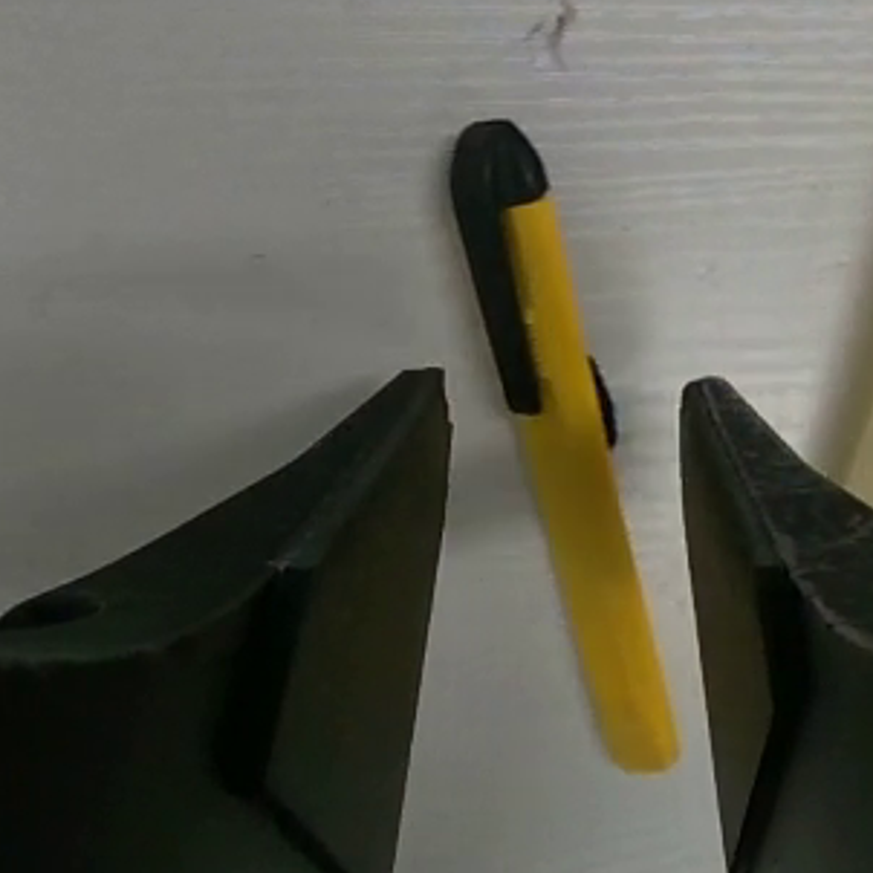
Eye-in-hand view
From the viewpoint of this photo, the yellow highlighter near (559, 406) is 15.9cm away.
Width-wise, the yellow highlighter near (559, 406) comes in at 1.2cm.
